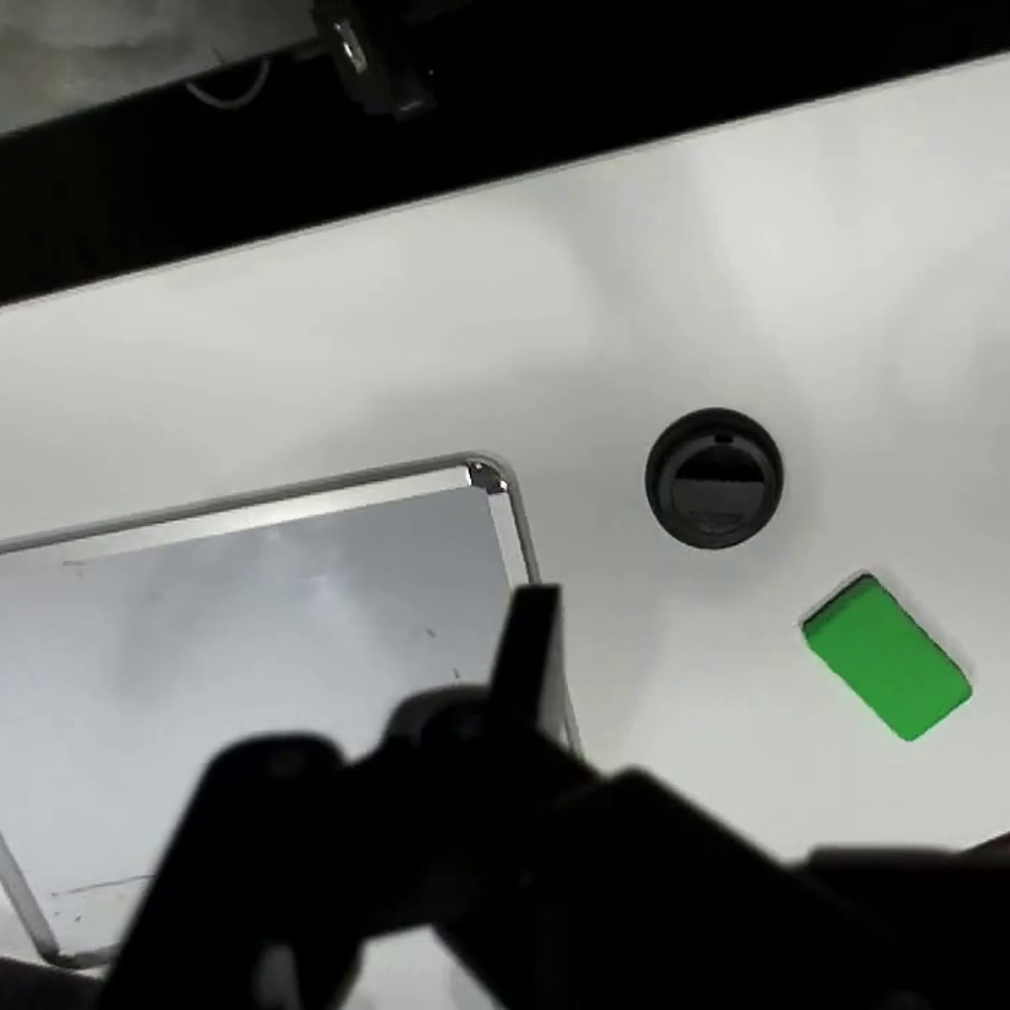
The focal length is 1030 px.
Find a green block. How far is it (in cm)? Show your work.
Location: (869, 640)
Edge pixels: (854, 690), (920, 627)
Span in pixels = sqrt((920 - 854)**2 + (690 - 627)**2) = 91 px
Physical span ~ 5.5 cm
Distance = focal length * physical span / span in pixels = 1030 * 5.5 / 91 = 62.3 cm
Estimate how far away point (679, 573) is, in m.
0.608
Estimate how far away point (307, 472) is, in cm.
56.6
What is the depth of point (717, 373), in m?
0.567
